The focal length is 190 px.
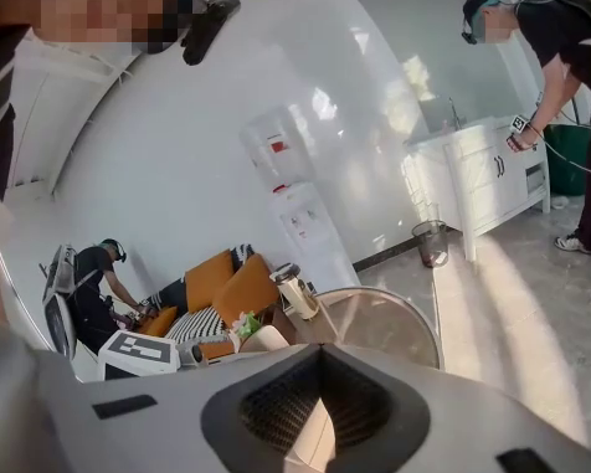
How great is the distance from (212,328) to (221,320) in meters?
0.073

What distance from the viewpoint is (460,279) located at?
32.28 inches

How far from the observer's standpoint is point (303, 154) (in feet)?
4.229

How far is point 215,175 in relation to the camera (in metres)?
1.395

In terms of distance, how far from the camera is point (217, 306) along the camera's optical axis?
952 mm

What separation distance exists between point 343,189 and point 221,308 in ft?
3.633

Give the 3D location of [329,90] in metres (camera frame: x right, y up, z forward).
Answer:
(0.203, 1.034, 1.138)

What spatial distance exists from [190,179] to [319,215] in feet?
3.568

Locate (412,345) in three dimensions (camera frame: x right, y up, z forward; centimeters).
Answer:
(25.6, -24.3, 32.4)

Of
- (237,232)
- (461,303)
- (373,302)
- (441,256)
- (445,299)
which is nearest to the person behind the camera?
(373,302)

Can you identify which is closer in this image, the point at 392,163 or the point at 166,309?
the point at 392,163

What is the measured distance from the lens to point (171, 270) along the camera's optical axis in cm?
170.1

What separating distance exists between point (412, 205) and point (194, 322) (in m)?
1.906

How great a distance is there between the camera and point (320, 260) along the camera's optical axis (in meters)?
1.174

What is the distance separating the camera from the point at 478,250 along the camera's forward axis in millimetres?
902

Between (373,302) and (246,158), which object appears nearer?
(373,302)

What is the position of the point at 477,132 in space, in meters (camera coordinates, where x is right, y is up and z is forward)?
(0.926, 0.591, 0.654)

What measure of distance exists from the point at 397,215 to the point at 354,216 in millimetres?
350

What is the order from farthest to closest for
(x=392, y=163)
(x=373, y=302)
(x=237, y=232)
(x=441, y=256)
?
(x=237, y=232) > (x=392, y=163) > (x=441, y=256) > (x=373, y=302)

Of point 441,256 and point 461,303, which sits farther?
point 441,256

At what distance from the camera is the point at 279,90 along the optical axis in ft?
3.858

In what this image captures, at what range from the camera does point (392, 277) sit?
118.9cm

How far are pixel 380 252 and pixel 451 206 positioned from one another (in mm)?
651
